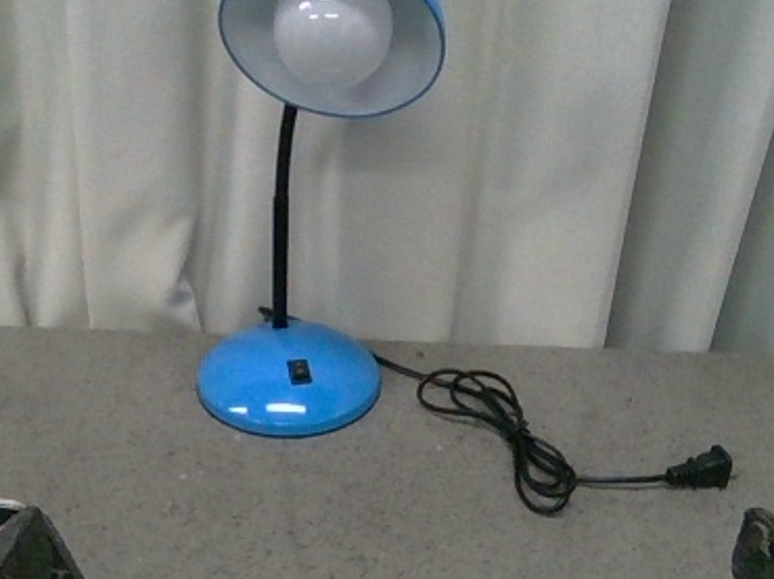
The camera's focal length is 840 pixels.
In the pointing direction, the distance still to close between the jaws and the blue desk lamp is 35.2 cm.
